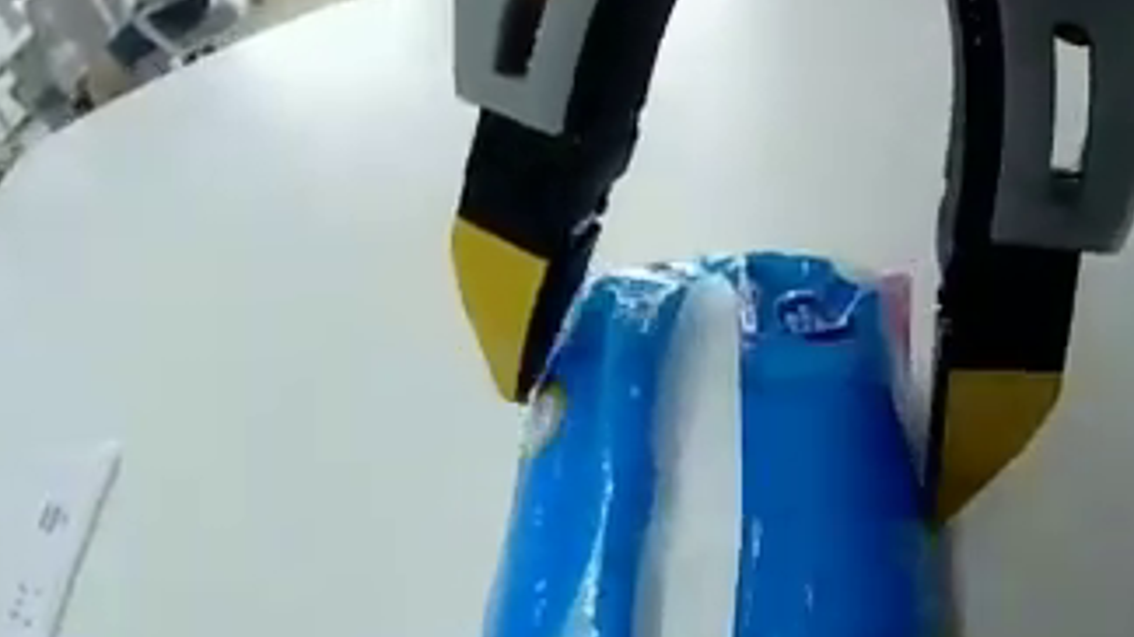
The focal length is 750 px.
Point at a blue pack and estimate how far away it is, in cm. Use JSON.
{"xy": [764, 523], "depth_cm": 12.1}
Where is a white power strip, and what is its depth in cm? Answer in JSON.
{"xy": [57, 505], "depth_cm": 24.2}
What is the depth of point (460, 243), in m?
0.132
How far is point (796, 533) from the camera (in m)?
0.119
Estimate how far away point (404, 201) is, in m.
0.303
